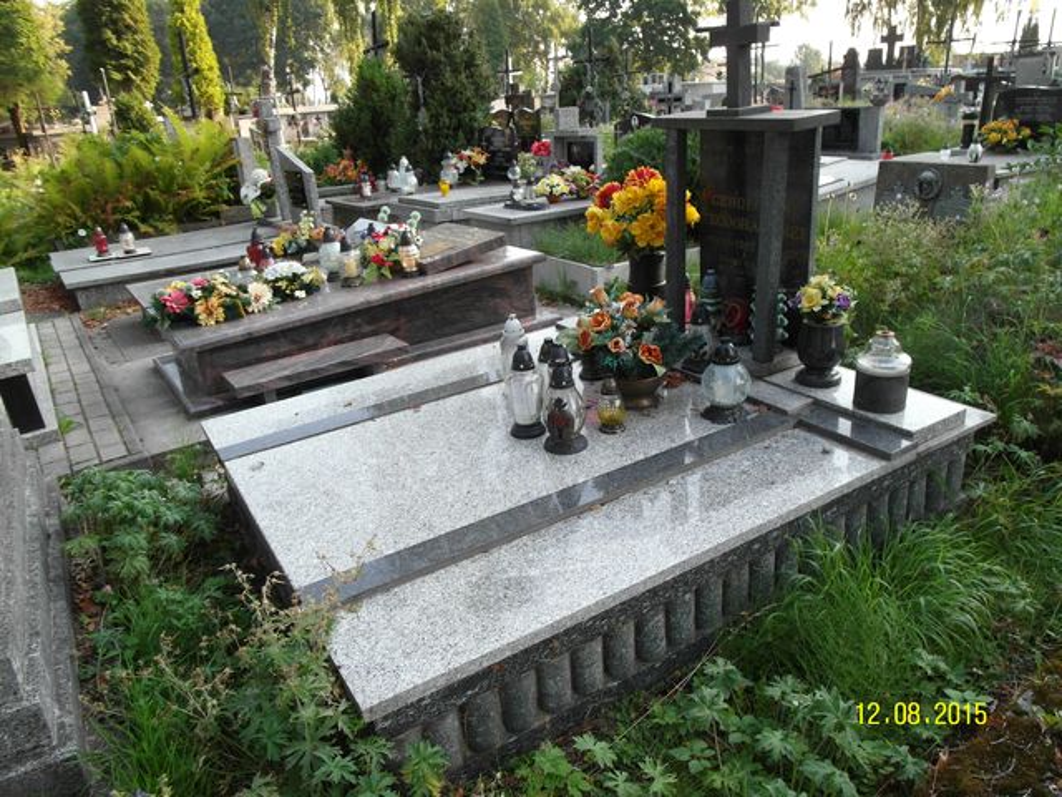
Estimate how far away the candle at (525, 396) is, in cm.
252.5
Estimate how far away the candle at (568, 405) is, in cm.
226.2
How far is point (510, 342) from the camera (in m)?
2.67
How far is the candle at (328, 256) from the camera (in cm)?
457.1
